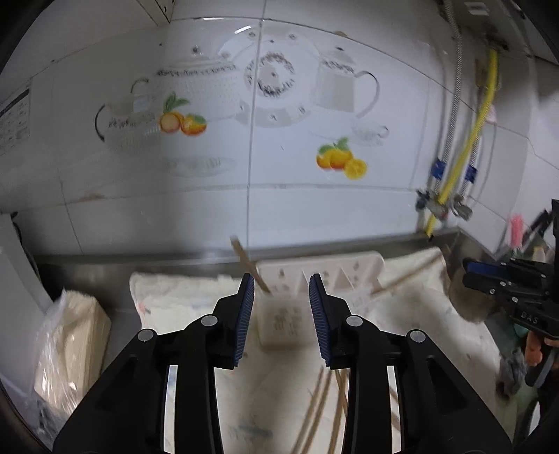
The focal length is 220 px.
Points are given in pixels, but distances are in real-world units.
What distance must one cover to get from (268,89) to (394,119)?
0.225 m

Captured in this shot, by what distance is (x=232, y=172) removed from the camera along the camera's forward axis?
0.951ft

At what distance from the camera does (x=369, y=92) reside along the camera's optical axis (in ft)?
0.892

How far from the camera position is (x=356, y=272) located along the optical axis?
1.083 feet

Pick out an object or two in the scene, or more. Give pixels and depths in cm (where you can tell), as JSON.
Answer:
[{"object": "bagged packet", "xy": [70, 342]}, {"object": "cream plastic utensil holder", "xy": [286, 320], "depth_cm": 26.4}]

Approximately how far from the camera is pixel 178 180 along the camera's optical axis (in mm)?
273

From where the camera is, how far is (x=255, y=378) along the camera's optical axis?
260 millimetres

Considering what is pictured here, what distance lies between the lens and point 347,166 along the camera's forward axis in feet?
1.086

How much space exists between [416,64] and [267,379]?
1.951 ft

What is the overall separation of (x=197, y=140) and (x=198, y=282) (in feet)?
0.684

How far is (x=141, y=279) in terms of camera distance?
276 mm

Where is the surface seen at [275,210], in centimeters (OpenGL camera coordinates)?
(-1.0, 2.4, -33.9)

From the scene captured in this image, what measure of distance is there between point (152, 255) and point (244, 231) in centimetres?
16.4

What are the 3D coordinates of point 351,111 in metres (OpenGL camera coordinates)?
(0.107, 0.175, -0.284)

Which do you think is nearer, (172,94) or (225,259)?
(172,94)

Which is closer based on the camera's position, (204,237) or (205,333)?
(205,333)

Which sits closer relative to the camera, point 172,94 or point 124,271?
point 172,94

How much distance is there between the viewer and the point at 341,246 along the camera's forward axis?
0.395 metres
